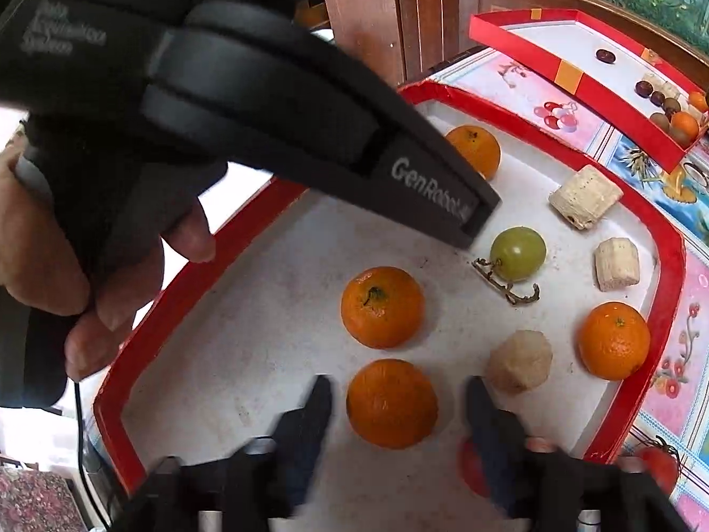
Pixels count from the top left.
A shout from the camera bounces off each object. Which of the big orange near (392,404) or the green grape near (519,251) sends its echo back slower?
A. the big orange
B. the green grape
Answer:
B
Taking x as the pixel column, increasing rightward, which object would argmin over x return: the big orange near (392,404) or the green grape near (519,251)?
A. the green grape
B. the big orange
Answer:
B
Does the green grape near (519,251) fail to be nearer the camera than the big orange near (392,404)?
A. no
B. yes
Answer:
B
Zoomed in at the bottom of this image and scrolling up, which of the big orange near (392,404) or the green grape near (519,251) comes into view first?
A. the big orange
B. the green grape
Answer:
A
